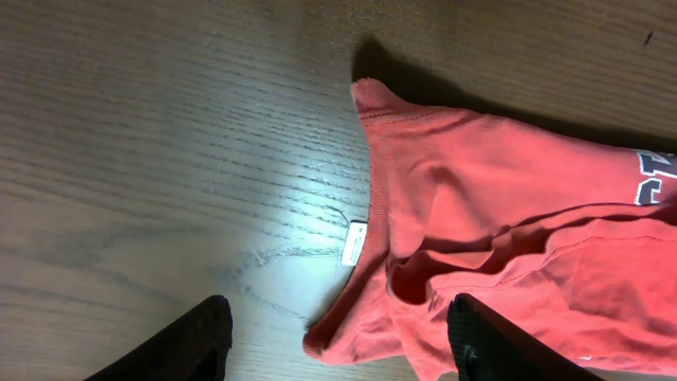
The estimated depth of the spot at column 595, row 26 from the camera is 6.0 inches.
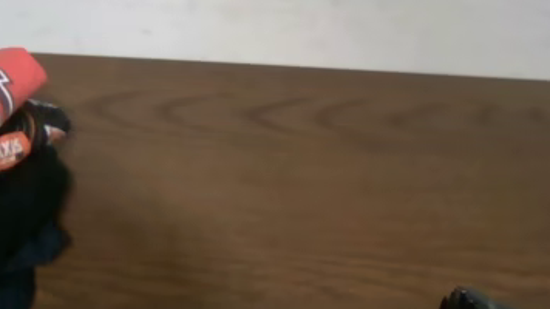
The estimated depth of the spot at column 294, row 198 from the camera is 22.4 inches.
